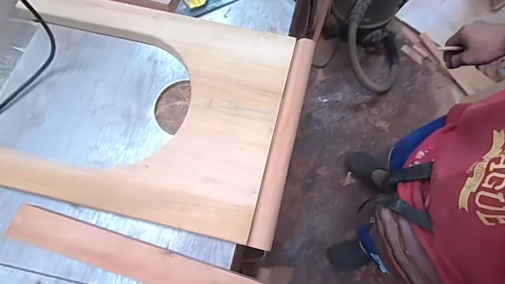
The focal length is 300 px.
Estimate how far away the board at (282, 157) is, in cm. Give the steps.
Opposite edges: (308, 38), (258, 249)
Physical size ≈ 35.9 cm
Apparent size = √((308 − 258)² + (249 − 38)²) = 217 px
Depth = focal length × physical size ÷ apparent size = 300 × 35.9 ÷ 217 = 49.6 cm
